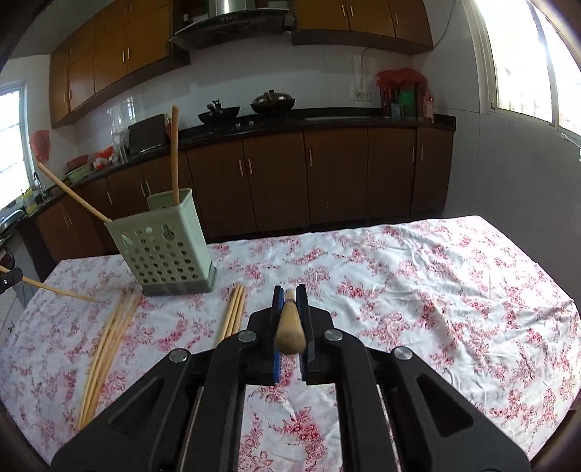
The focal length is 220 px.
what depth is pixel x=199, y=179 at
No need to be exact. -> About 135 centimetres from the camera.
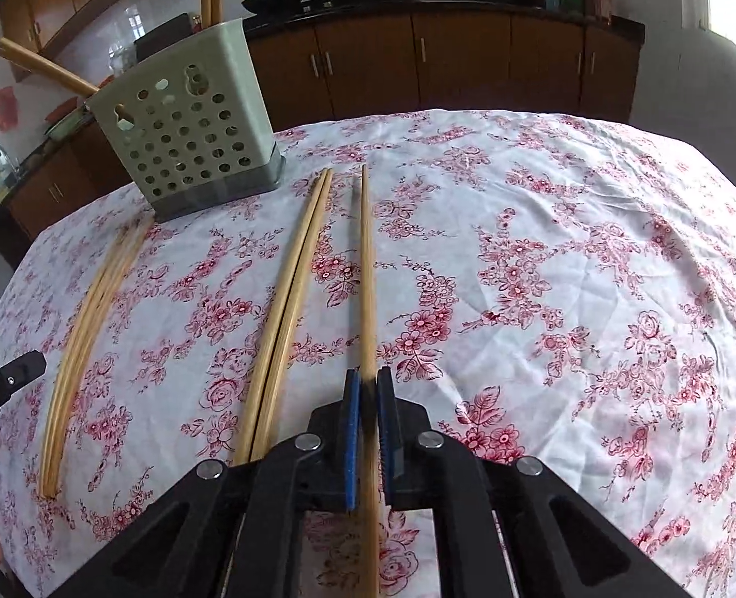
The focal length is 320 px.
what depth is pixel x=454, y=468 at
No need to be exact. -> About 7 centimetres from the camera.
